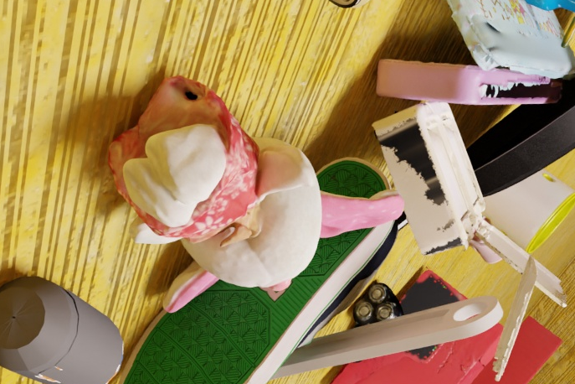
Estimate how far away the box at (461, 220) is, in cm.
53.7
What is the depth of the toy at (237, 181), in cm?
39.4
